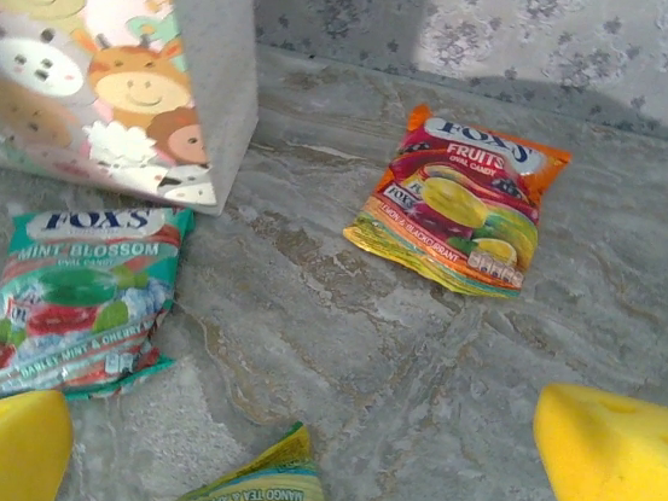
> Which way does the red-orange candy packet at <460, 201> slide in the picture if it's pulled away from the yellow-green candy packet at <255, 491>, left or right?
Right
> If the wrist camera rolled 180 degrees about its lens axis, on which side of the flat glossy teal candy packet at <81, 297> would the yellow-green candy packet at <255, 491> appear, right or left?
Left
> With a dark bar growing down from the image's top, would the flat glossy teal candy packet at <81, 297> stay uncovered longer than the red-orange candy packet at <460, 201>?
Yes
